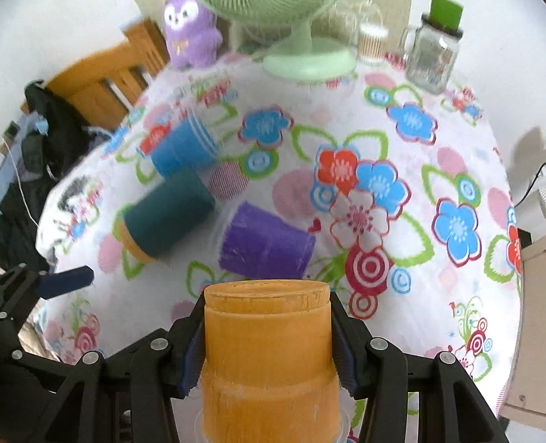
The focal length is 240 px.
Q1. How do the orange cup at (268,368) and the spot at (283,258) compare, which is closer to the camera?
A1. The orange cup at (268,368)

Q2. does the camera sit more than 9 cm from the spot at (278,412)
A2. No

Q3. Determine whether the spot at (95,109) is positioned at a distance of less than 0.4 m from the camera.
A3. No

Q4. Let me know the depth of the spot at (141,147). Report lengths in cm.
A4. 35.9 cm

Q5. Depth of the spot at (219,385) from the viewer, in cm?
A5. 7.2 cm

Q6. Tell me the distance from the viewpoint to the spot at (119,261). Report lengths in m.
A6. 0.280 m

